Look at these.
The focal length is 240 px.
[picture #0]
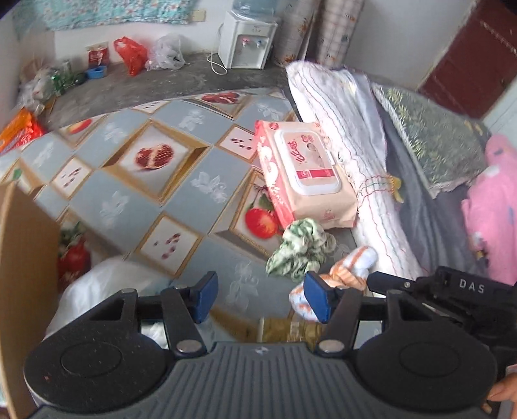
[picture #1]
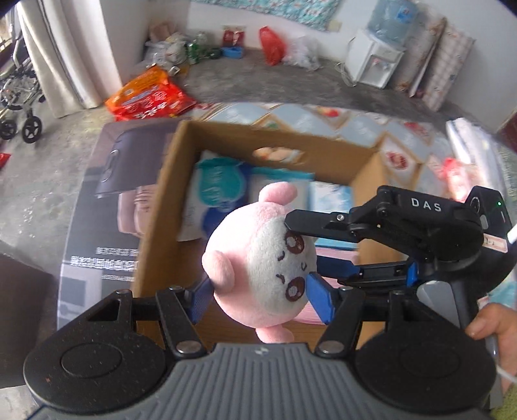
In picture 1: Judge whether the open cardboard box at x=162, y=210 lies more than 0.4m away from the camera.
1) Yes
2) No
2) No
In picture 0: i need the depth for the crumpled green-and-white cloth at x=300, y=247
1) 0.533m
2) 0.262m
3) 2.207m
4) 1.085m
2) 0.262m
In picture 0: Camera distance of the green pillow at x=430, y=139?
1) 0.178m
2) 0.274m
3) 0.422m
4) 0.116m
3) 0.422m
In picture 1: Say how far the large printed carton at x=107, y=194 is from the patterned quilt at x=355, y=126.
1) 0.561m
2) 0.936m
1) 0.561m
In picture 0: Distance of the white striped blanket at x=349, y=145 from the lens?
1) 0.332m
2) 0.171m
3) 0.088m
1) 0.332m
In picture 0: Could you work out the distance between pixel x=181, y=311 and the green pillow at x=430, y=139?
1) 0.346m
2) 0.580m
2) 0.580m
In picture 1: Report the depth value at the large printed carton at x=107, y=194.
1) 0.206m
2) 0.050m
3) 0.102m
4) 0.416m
4) 0.416m
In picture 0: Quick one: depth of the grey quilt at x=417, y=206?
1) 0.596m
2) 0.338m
2) 0.338m
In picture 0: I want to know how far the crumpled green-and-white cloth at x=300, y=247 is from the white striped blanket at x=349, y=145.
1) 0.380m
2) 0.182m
2) 0.182m
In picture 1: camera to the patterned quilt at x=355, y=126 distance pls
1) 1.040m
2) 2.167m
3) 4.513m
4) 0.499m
4) 0.499m
